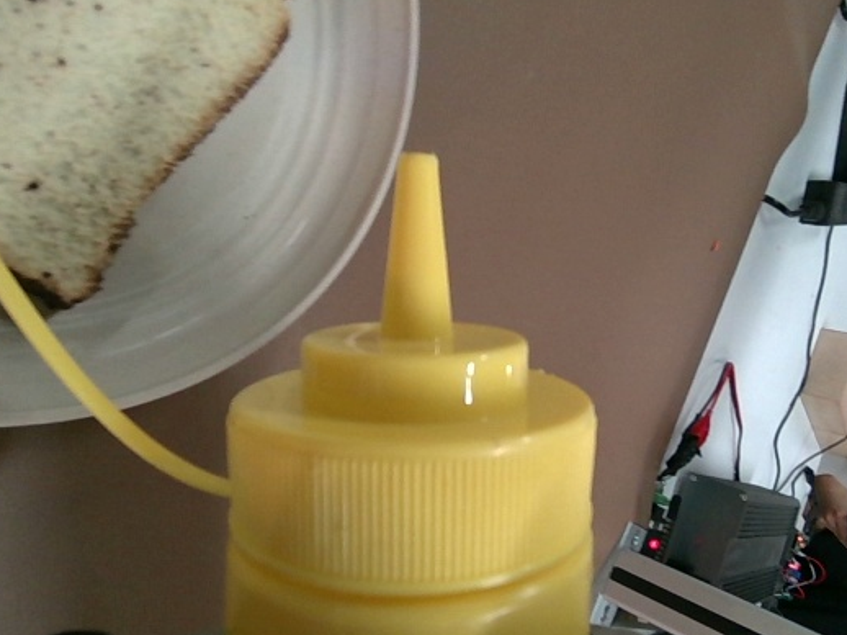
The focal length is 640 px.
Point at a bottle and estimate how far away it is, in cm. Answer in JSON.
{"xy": [411, 506], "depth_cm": 7.7}
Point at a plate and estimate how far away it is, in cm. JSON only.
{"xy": [303, 211], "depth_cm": 19.2}
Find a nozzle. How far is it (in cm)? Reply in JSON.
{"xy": [414, 246], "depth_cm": 9.7}
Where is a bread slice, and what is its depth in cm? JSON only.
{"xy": [92, 105], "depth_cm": 14.1}
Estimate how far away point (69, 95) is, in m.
0.14
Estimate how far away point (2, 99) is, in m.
0.13
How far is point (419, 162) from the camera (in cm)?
9.8
